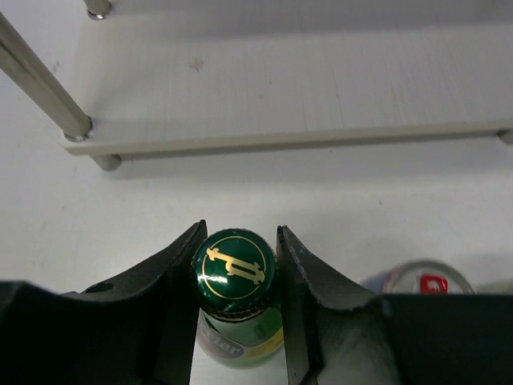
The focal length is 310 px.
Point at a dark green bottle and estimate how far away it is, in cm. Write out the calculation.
Position in the image: (234, 276)
Edges: (200, 301), (276, 295)
Apparent span = √((276 - 200)² + (301 - 295)²) = 76 px
Real span ≈ 2.7 cm
Depth = focal length · real span / apparent span = 310 · 2.7 / 76 = 11.0 cm
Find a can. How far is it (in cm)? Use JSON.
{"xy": [422, 276], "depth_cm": 17.5}
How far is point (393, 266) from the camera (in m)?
0.308
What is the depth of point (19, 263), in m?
0.314
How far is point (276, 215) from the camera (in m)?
0.329
